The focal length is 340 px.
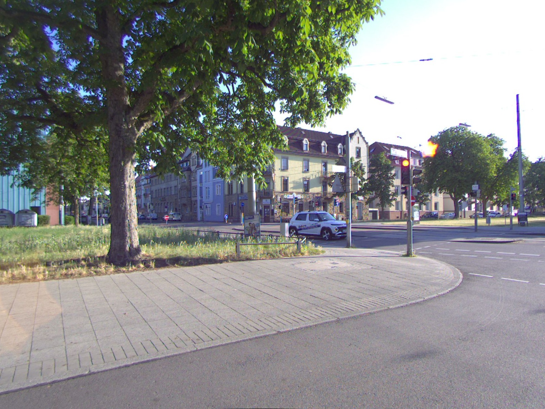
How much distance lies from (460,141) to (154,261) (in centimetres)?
6241

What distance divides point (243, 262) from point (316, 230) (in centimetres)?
1149

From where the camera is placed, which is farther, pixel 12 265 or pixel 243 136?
pixel 243 136

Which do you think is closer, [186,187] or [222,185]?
[222,185]

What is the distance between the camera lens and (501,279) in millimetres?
7128

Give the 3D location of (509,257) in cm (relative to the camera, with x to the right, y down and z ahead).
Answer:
(743, 159, 1071)

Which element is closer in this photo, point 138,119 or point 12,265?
point 12,265

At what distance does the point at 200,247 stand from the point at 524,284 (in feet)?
25.3

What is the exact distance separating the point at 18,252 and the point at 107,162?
151 inches

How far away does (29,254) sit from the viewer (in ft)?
27.9

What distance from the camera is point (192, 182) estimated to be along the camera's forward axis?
7847 centimetres

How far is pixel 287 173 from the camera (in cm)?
5752

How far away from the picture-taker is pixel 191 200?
7836 centimetres

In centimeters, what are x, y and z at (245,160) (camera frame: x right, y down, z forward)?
(-98, -151, 1201)

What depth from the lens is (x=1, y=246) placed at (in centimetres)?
979

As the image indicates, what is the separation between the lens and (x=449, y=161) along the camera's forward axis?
2326 inches

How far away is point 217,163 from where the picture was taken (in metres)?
12.3

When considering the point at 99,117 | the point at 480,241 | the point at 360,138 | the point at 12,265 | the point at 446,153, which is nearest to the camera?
the point at 12,265

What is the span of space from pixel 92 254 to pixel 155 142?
3335 millimetres

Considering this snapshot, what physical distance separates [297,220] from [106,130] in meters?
13.9

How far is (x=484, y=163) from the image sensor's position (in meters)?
59.3

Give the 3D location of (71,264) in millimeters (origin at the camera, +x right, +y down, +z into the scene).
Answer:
(-4258, 1225, 6960)

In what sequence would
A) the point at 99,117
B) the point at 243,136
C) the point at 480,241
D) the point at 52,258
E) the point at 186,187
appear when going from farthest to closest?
the point at 186,187 > the point at 480,241 > the point at 243,136 > the point at 99,117 > the point at 52,258
